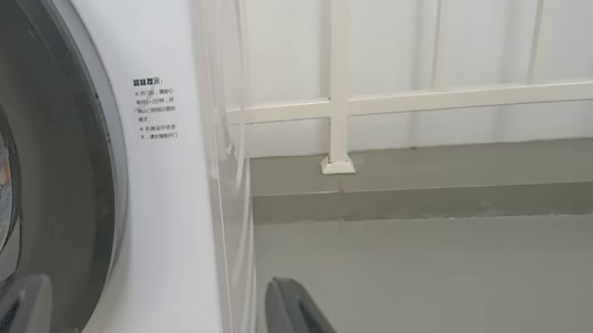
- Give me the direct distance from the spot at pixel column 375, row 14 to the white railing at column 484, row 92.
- roughly 27.5 cm
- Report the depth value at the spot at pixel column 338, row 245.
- roughly 111.6 cm
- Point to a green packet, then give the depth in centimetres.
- No green packet in view, so I can't say.
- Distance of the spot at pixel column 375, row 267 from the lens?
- roughly 104.1 cm
